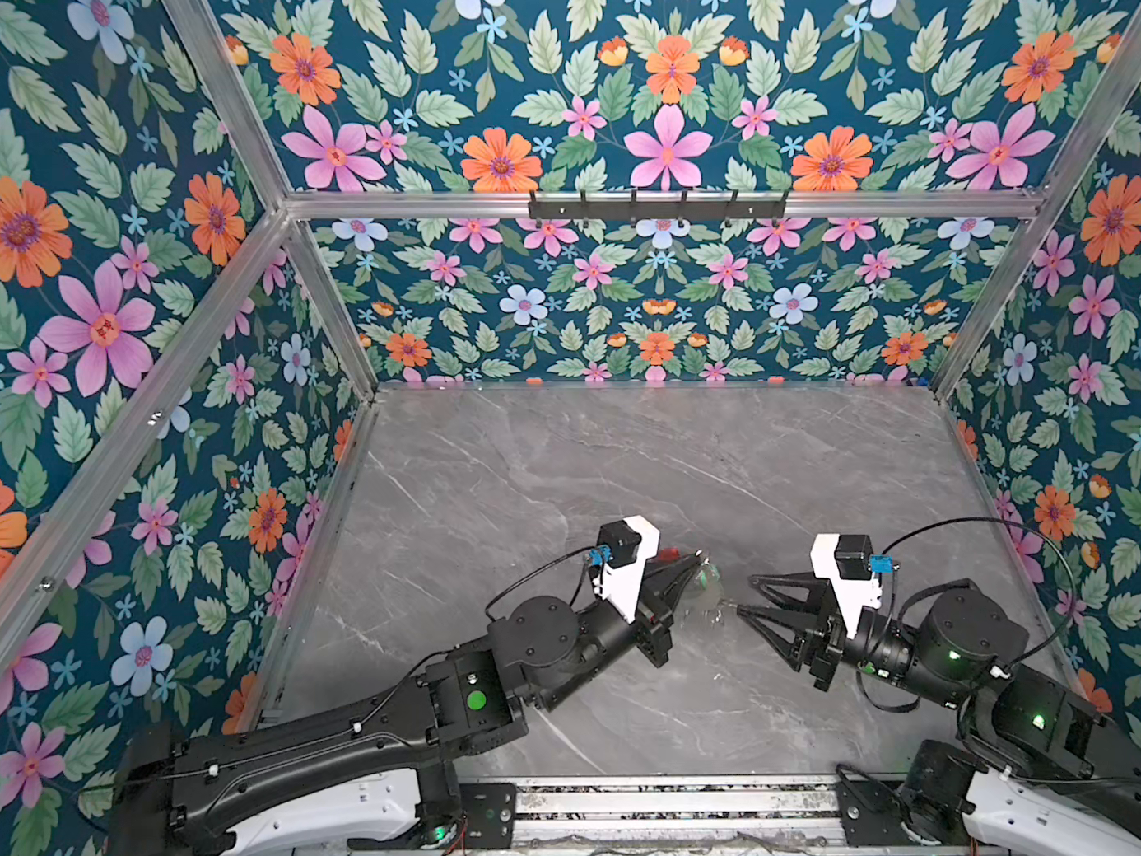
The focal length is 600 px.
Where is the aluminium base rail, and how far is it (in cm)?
(771, 811), 76.9 cm
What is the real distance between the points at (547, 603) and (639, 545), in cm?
9.2
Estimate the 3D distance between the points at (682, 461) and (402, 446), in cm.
52.9
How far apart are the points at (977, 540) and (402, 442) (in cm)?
103.9
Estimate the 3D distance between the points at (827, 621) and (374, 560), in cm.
74.1
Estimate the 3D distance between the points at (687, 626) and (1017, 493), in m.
0.636
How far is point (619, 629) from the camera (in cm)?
55.5
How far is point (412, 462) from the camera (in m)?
1.111
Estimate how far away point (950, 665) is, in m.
0.486
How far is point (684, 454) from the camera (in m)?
1.128
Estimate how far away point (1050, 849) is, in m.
0.580
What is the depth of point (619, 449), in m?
1.135
